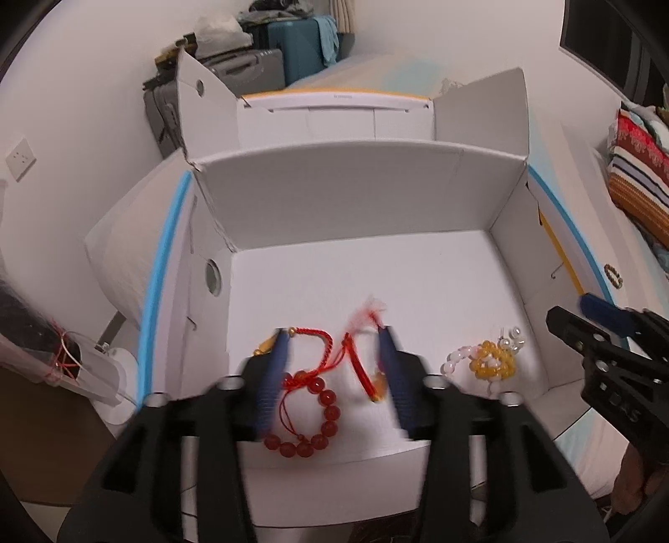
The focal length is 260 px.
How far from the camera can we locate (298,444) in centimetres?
17.4

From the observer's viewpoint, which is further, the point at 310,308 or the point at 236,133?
the point at 236,133

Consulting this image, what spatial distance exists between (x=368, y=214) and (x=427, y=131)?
0.273 metres

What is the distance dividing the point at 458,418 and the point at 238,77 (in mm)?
866

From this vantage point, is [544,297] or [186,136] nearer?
[186,136]

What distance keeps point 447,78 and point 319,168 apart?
41.28 inches

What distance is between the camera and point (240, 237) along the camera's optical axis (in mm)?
255

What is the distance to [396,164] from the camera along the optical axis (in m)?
0.206

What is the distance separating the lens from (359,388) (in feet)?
0.661

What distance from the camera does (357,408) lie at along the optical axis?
0.192 meters

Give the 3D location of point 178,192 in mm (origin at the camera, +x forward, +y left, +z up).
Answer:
(156, 112, 59)

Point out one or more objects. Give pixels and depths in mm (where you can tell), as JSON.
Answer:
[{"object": "red bead bracelet", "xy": [322, 422]}, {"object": "open white cardboard box", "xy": [360, 201], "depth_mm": 238}, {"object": "clear plastic container", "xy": [50, 359]}, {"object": "red cord bracelet", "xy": [356, 347]}]

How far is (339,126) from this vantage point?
0.373 m

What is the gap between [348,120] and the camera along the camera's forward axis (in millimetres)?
370

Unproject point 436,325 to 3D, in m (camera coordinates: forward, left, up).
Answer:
(0.232, -0.100, -0.049)

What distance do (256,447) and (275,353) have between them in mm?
141

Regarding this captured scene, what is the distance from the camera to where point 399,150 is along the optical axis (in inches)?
7.63

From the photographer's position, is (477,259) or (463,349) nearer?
(463,349)
